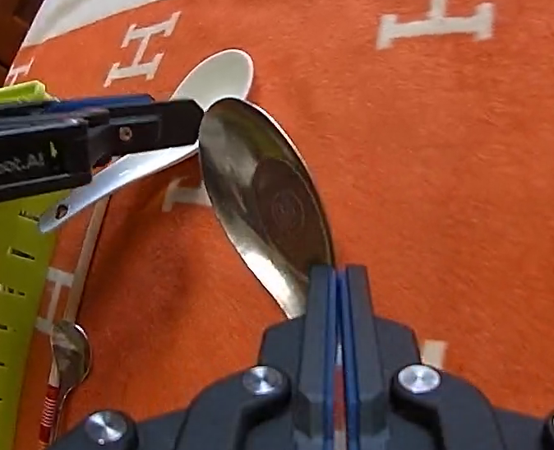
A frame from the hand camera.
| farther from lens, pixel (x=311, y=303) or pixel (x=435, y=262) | pixel (x=435, y=262) |
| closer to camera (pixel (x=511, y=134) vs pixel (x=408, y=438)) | pixel (x=408, y=438) |
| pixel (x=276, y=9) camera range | 217 mm |
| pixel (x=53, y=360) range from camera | 224 mm |
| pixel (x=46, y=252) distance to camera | 255 mm |
